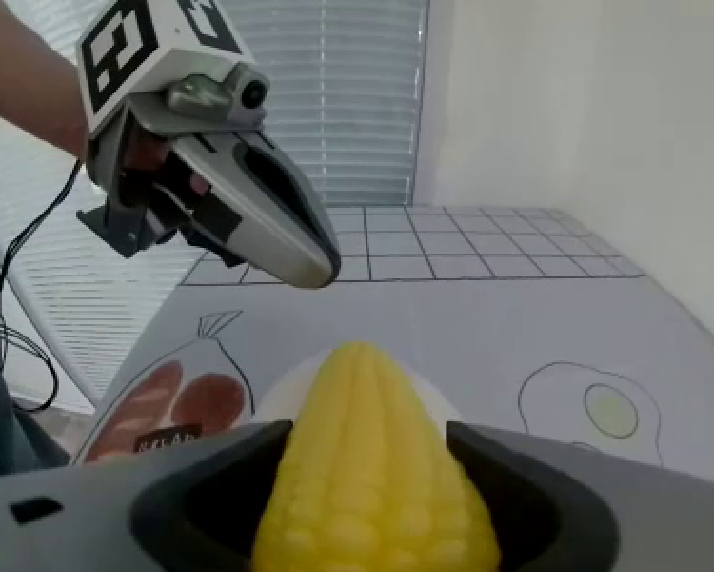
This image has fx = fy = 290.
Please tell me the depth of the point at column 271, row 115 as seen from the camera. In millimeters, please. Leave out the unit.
411
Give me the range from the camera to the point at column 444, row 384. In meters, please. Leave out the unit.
0.189
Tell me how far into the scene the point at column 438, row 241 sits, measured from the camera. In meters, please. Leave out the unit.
0.363
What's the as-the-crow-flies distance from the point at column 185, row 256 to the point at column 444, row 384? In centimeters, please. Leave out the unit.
53.3
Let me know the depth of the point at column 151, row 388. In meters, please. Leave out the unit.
0.180
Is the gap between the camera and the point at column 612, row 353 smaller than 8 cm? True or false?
False
